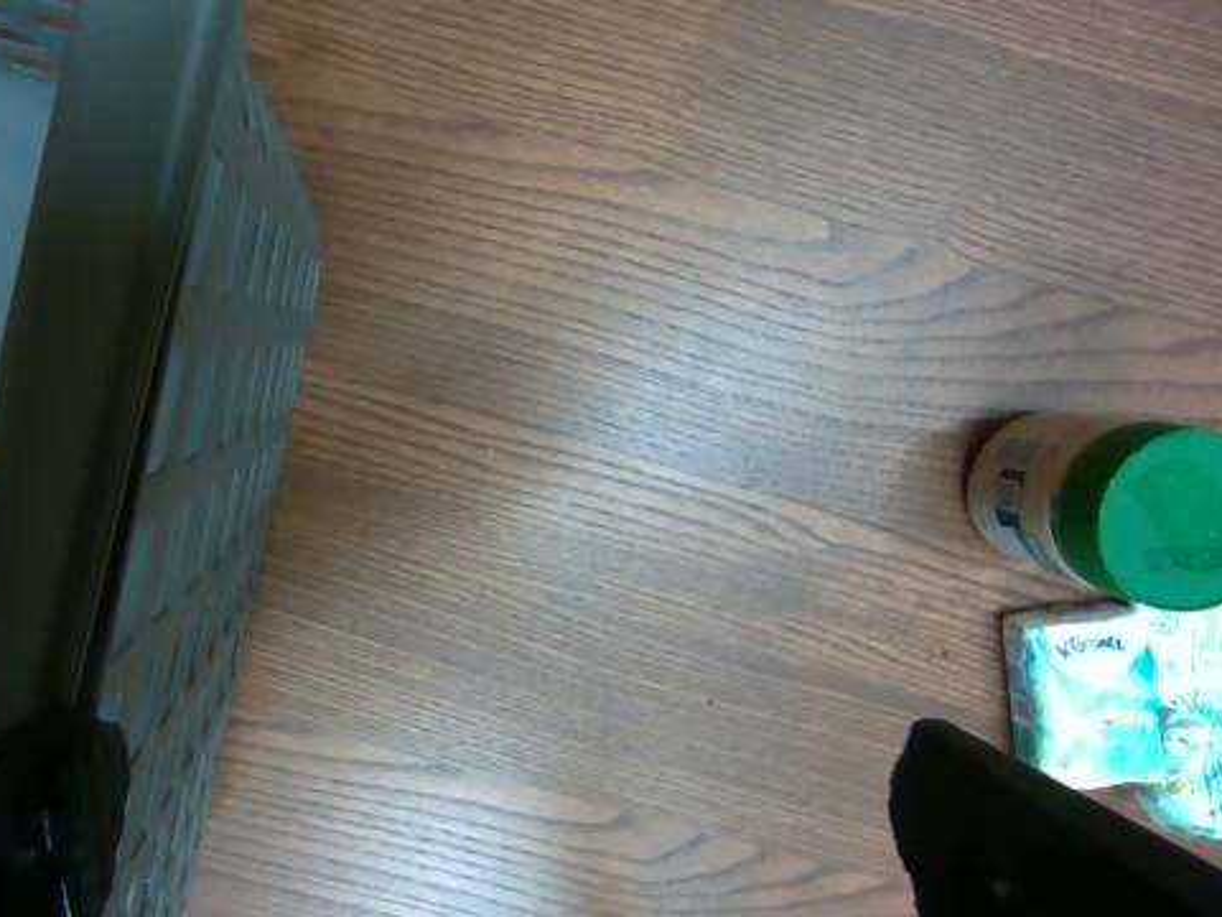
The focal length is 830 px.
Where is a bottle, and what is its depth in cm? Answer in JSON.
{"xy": [1139, 505], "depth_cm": 28.5}
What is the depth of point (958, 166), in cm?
35.7
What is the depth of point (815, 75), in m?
0.354
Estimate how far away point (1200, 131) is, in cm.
35.5
